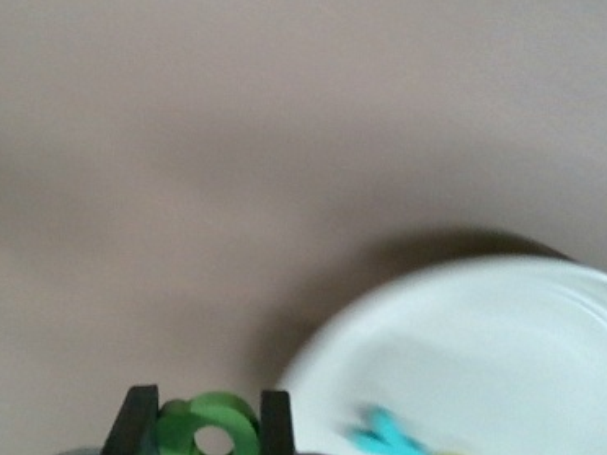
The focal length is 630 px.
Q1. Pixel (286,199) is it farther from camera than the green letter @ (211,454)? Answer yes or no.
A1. Yes.

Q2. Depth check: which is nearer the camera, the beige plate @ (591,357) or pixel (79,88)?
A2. I'd say pixel (79,88).

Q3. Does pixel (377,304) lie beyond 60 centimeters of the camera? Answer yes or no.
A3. No.

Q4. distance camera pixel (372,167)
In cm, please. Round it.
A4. Depth: 26 centimeters.

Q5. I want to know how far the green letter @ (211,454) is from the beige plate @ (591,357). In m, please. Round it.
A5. ~0.20 meters

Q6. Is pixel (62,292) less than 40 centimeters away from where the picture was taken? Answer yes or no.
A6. Yes.

